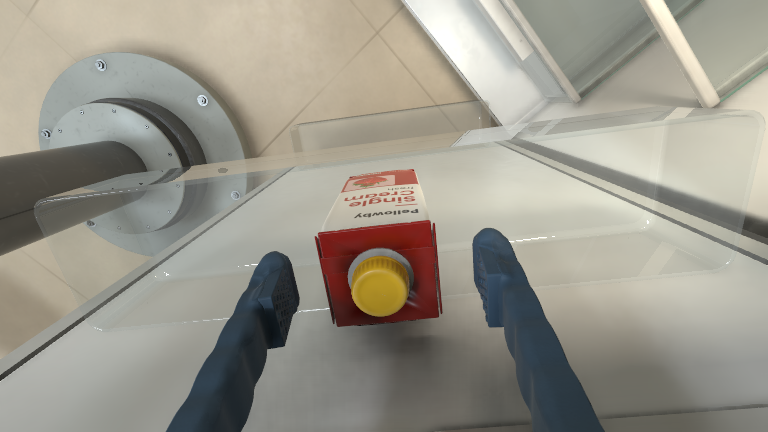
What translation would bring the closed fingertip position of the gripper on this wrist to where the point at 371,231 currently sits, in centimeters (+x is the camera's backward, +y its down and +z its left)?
(1.6, -2.0, 0.5)

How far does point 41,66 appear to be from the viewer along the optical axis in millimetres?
863

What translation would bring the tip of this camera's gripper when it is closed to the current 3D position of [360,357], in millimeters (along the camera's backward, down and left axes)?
(-13, 50, 13)

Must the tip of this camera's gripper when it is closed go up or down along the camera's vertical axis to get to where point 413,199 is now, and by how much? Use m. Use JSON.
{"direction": "up", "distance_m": 0.037}

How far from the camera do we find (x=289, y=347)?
0.204 metres

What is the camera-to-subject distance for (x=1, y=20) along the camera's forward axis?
0.831 m

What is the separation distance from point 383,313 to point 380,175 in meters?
0.124

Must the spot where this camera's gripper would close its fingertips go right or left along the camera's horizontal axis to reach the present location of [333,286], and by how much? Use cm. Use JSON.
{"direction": "left", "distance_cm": 2.5}

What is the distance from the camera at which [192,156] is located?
0.831 m

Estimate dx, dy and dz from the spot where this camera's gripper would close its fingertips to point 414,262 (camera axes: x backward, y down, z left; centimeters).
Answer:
(1.2, -0.5, -1.5)

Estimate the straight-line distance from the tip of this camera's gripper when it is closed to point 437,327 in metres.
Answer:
0.058

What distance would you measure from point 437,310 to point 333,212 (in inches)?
2.93

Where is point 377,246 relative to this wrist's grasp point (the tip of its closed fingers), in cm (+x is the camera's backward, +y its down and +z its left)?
(1.4, -1.3, 0.3)

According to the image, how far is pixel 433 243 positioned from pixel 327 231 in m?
0.051

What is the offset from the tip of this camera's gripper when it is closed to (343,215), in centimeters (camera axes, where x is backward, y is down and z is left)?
(-0.2, -2.8, 2.1)

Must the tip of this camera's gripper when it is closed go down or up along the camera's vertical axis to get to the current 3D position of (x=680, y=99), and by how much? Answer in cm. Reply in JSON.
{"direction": "up", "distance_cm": 17.7}

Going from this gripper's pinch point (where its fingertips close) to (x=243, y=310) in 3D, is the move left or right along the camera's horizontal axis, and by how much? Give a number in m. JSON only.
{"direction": "left", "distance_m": 0.055}

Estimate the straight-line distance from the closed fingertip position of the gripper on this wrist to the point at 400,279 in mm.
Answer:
26

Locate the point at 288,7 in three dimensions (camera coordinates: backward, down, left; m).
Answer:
(-0.807, -0.493, 0.226)

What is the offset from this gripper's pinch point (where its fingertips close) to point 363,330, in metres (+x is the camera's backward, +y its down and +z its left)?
(-0.035, 0.043, 0.012)
